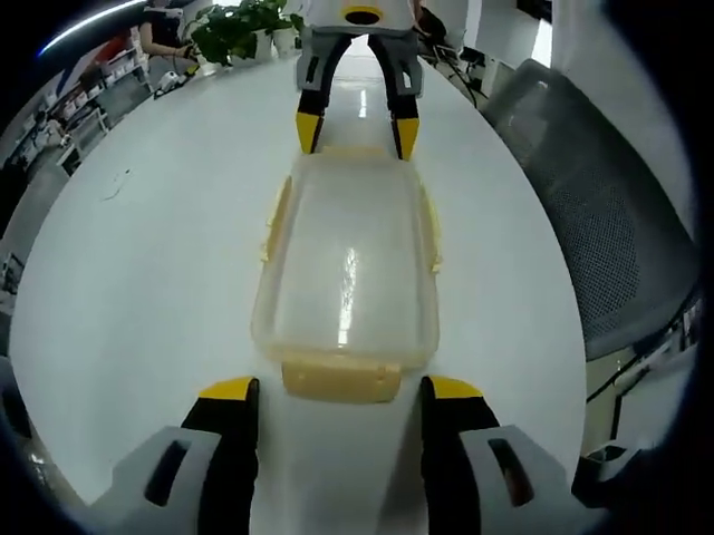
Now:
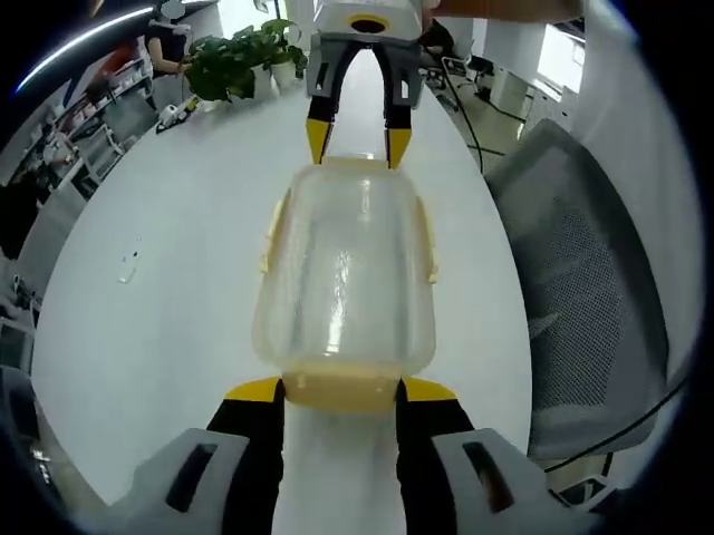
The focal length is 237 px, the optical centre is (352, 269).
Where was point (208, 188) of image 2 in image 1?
[209, 114]
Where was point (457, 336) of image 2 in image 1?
[478, 201]
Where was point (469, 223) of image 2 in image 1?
[468, 130]
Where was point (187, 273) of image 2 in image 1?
[180, 168]
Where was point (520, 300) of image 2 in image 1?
[530, 189]
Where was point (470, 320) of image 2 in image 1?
[486, 191]
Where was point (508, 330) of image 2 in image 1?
[526, 208]
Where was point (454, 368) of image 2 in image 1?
[483, 228]
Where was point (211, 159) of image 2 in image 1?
[213, 99]
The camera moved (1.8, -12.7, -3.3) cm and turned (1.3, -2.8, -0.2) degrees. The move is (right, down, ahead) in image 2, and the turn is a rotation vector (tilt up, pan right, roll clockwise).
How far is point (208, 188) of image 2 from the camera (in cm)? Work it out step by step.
Match in image 1: (209, 114)
Lens distortion: too large to triangulate
Depth by eye ≈ 34.4 cm
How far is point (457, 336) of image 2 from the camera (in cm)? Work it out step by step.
Match in image 1: (478, 201)
Lens distortion: too large to triangulate
Depth by eye ≈ 22.0 cm
